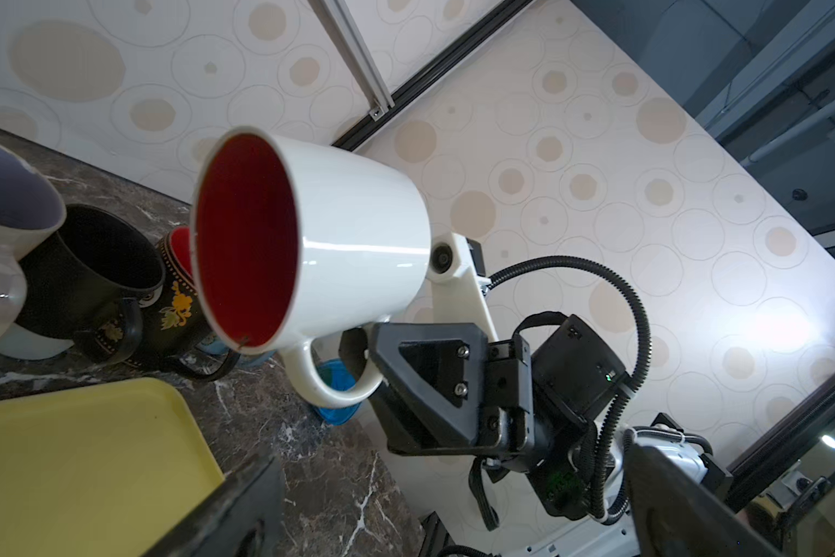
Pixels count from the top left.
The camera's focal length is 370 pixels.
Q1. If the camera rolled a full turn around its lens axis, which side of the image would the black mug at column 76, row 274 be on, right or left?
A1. left

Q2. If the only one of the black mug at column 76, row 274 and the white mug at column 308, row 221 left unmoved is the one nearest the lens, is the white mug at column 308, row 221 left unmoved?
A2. yes

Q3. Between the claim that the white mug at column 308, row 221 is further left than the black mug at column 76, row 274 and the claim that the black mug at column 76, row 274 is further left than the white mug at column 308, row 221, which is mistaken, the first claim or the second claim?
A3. the first claim

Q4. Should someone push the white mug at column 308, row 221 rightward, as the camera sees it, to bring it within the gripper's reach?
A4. yes

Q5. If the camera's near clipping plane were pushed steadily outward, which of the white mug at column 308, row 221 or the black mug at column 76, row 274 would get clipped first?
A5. the white mug

